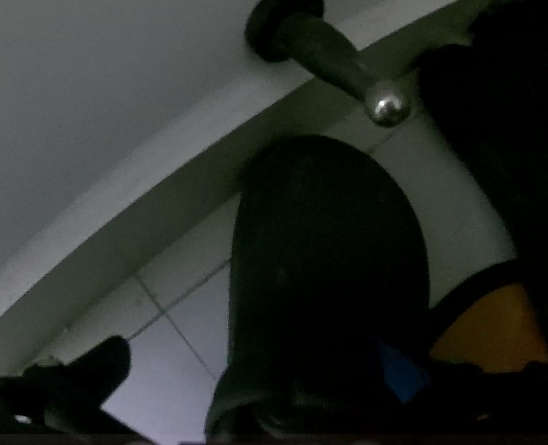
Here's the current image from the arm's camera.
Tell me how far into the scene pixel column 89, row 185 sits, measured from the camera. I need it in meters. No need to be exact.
0.16 m
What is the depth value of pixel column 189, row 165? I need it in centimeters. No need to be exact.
18 cm
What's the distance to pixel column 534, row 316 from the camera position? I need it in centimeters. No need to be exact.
21 cm
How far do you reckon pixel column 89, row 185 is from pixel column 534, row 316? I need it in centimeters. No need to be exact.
28 cm
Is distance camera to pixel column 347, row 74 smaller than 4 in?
Nope
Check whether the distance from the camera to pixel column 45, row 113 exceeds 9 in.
Nope
